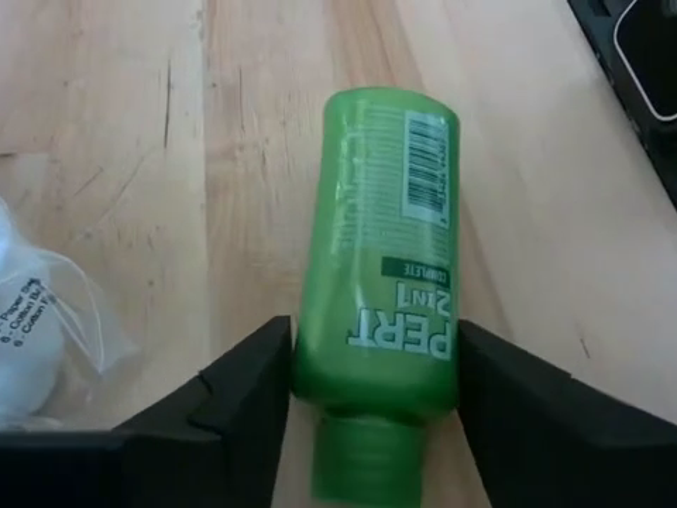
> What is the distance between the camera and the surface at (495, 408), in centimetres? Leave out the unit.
8.1
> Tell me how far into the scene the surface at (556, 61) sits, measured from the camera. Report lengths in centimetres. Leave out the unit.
16.6
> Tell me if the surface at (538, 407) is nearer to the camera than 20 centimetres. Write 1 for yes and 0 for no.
1
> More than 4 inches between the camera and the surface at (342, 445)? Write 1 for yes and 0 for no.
0
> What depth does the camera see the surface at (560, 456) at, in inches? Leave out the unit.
2.5
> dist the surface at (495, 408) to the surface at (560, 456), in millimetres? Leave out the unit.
19
